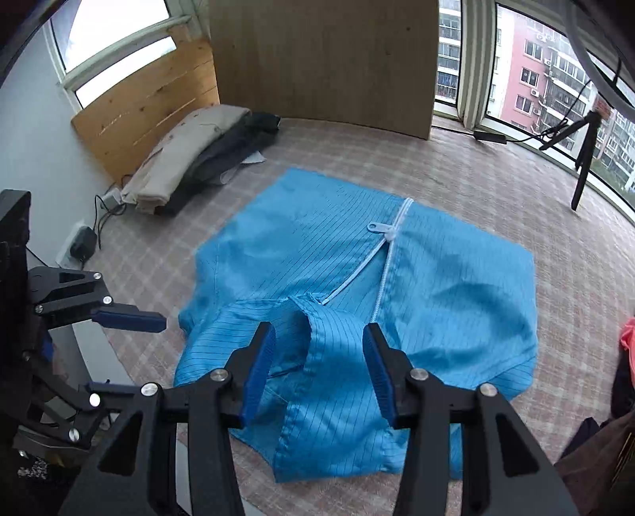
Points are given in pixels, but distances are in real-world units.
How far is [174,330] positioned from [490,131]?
2.056 feet

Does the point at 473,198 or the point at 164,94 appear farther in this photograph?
the point at 164,94

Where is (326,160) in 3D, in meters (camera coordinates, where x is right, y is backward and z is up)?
(0.013, -0.346, 0.157)

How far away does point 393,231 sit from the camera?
0.20 metres

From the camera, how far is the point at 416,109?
12.72 inches

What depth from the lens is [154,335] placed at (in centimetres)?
23.4

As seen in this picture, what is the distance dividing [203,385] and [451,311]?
0.17m

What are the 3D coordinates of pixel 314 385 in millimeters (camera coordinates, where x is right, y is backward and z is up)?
(-2, -141, -76)

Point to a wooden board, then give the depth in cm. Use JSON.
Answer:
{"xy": [147, 107], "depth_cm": 40.2}

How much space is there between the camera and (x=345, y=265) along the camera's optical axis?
201mm

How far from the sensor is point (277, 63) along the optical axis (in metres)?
0.38

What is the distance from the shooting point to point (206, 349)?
0.16 m

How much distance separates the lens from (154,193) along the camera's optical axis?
0.942 ft

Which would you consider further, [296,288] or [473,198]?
[473,198]

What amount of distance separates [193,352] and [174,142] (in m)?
0.36

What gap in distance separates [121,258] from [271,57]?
491mm

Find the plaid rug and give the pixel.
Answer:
[576,254]

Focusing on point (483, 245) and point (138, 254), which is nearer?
point (483, 245)

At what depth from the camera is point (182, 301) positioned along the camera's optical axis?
0.829 ft
